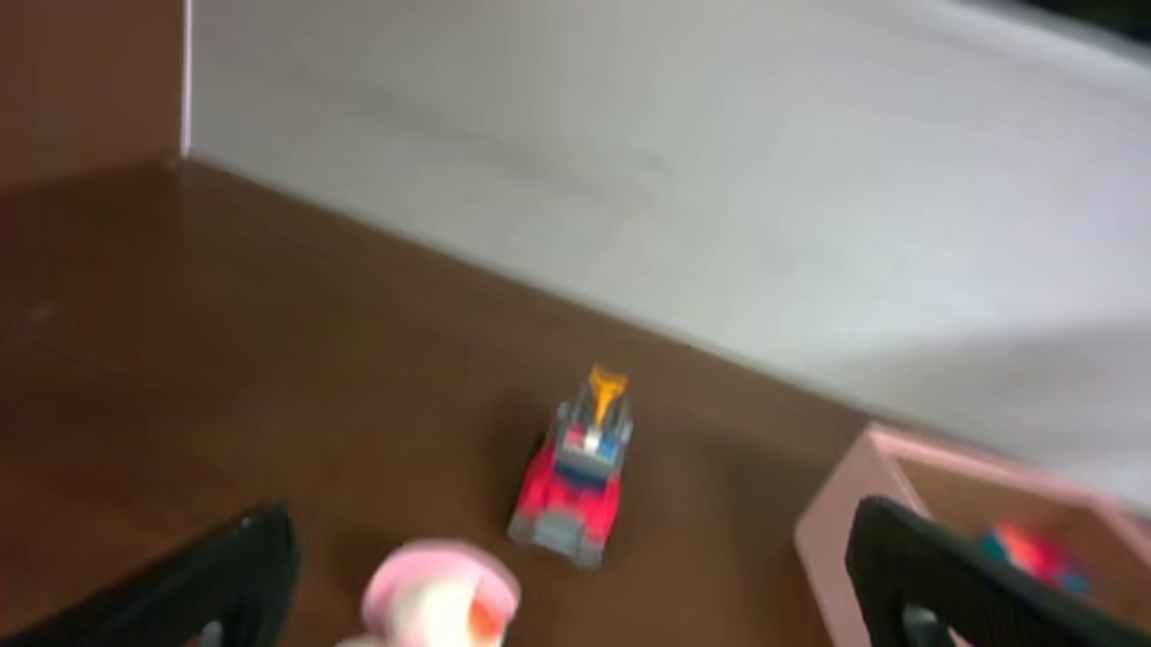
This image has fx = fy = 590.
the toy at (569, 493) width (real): 5.0 centimeters
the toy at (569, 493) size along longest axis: 11.4 centimeters
